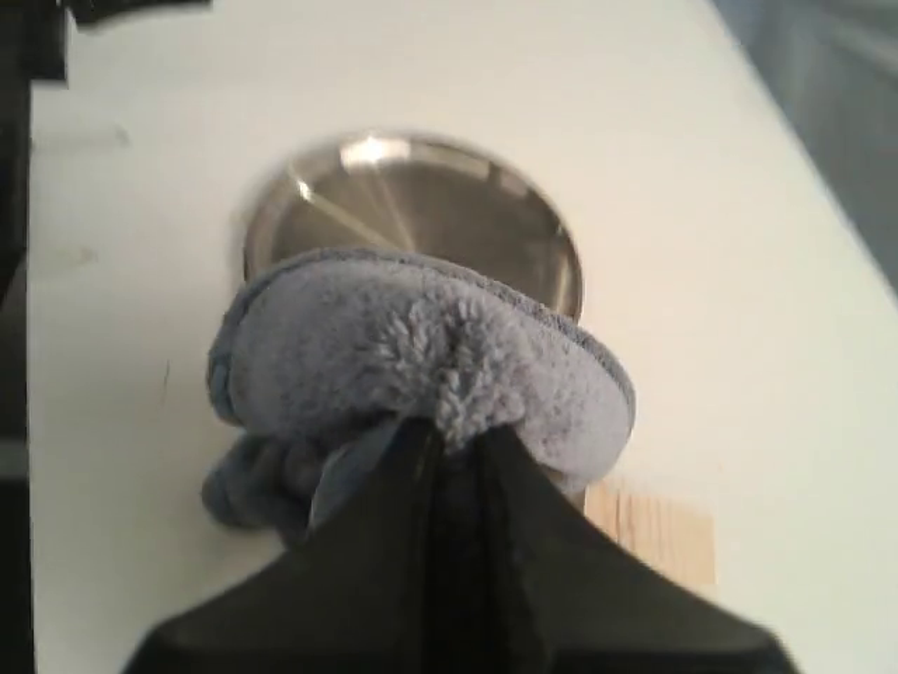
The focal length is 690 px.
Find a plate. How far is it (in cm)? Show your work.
Location: (421, 204)
Edges: (258, 197), (570, 236)
Apparent span = √((570 - 258)² + (236 - 197)²) = 314 px
True span ≈ 25.7 cm
Distance = focal length · true span / apparent span = 690 · 25.7 / 314 = 56.5 cm
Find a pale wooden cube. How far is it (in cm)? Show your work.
Location: (653, 531)
Edges: (587, 495), (715, 559)
Apparent span = √((715 - 587)² + (559 - 495)²) = 143 px
True span ≈ 8.2 cm
Distance = focal length · true span / apparent span = 690 · 8.2 / 143 = 39.6 cm
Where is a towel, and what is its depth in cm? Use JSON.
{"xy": [421, 351], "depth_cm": 13.1}
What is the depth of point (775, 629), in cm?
46.7
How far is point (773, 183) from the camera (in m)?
0.681
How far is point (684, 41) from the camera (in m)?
0.774
